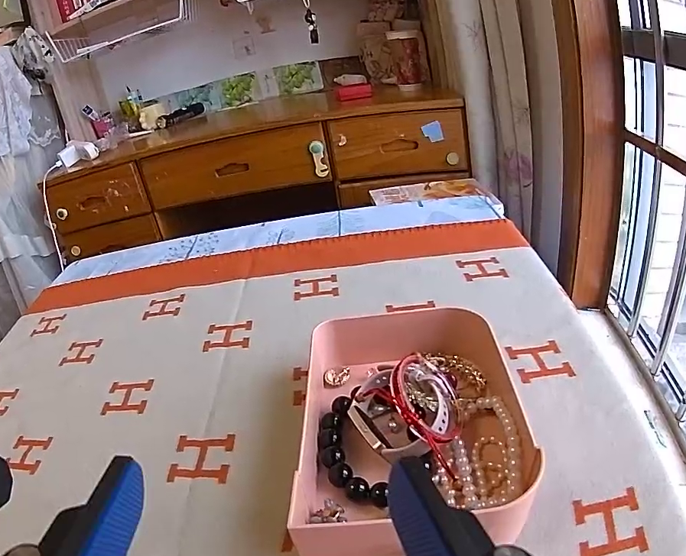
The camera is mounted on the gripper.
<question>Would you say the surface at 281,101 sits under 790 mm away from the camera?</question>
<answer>No.</answer>
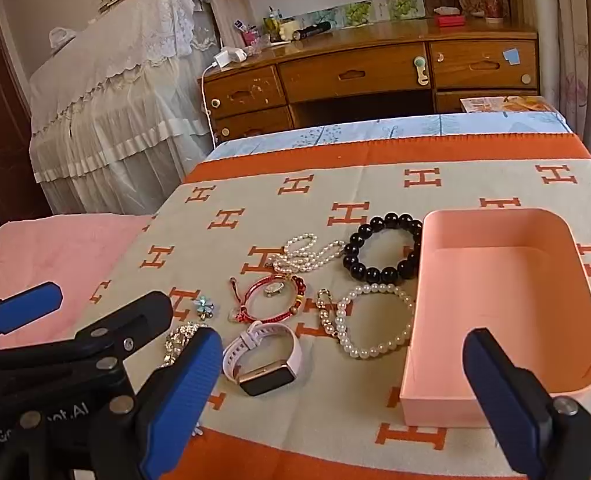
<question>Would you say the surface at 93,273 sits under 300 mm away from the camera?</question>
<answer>No.</answer>
